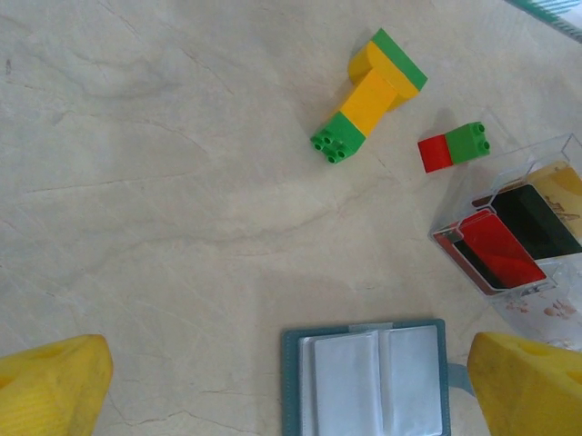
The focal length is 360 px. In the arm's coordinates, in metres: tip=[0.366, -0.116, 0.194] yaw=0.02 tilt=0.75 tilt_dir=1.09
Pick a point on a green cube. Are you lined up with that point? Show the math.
Green cube: pixel (468, 143)
Where the gripper would land if it went straight down: (185, 313)
Offset right in the image: about 0.233 m
Offset up in the image: about 0.144 m
Image right, in the arm's axes = (cos(yaw), sin(yaw)) = (cos(0.02), sin(0.02)) = (1.000, 0.020)
Image up, in the arm's axes = (-sin(yaw), cos(yaw)) = (-0.020, 1.000)
Move = offset right * image right + offset up * image up = 0.233 * (1.000, 0.020) + 0.144 * (-0.020, 1.000) = (0.230, 0.149) m
Target = tip + move = (0.366, -0.116) + (0.230, 0.149) = (0.596, 0.033) m
Distance to move = sqrt(0.230^2 + 0.149^2) = 0.274 m
Lined up (within 0.02 m)? 0.274 >= 0.02, so no
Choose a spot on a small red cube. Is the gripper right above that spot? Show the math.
Small red cube: pixel (436, 154)
Where the gripper would land if it went straight down: (185, 313)
Offset right in the image: about 0.225 m
Offset up in the image: about 0.143 m
Image right, in the arm's axes = (cos(yaw), sin(yaw)) = (cos(0.02), sin(0.02)) = (1.000, 0.020)
Image up, in the arm's axes = (-sin(yaw), cos(yaw)) = (-0.020, 1.000)
Move = offset right * image right + offset up * image up = 0.225 * (1.000, 0.020) + 0.143 * (-0.020, 1.000) = (0.222, 0.147) m
Target = tip + move = (0.366, -0.116) + (0.222, 0.147) = (0.588, 0.031) m
Distance to move = sqrt(0.222^2 + 0.147^2) = 0.266 m
Lined up (within 0.02 m)? 0.266 >= 0.02, so no
